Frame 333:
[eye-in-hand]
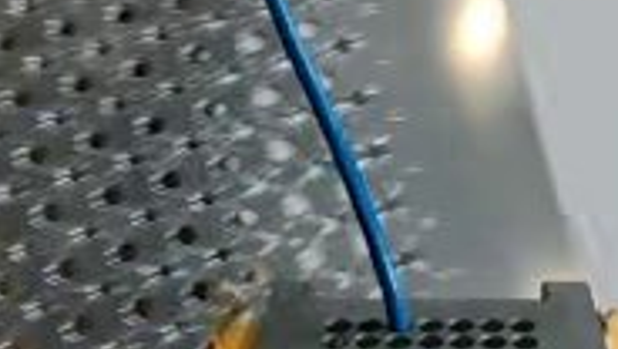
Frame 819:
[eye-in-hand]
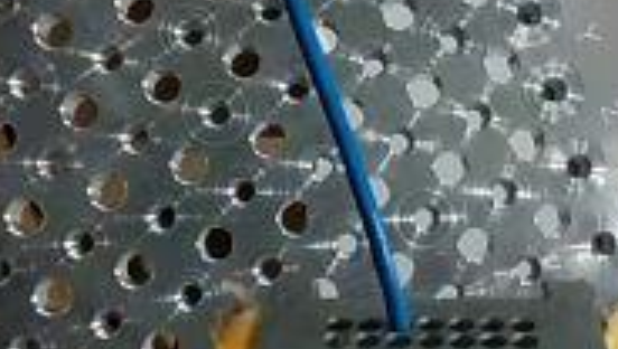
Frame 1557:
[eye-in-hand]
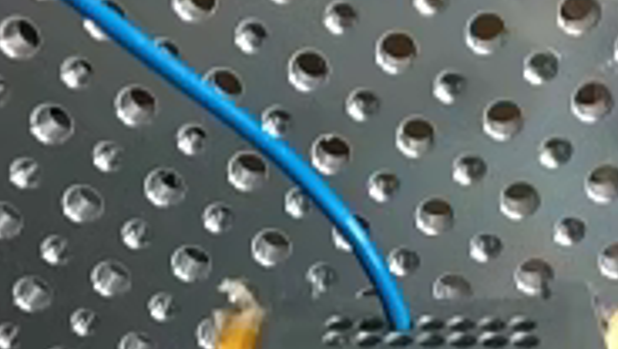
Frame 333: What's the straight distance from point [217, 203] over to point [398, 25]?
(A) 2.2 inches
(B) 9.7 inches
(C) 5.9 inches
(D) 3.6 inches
(D) 3.6 inches

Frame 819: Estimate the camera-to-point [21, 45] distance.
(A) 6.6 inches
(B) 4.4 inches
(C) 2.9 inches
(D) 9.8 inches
(D) 9.8 inches

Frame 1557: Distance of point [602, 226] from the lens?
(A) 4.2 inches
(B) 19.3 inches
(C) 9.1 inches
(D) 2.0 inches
(C) 9.1 inches

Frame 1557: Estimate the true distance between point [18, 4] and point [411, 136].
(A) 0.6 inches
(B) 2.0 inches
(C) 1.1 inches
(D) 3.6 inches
(D) 3.6 inches

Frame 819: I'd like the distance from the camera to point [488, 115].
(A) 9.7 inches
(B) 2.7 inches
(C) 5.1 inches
(A) 9.7 inches

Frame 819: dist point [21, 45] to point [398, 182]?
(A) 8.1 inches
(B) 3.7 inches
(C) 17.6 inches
(B) 3.7 inches

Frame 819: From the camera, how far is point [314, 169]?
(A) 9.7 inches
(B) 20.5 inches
(A) 9.7 inches

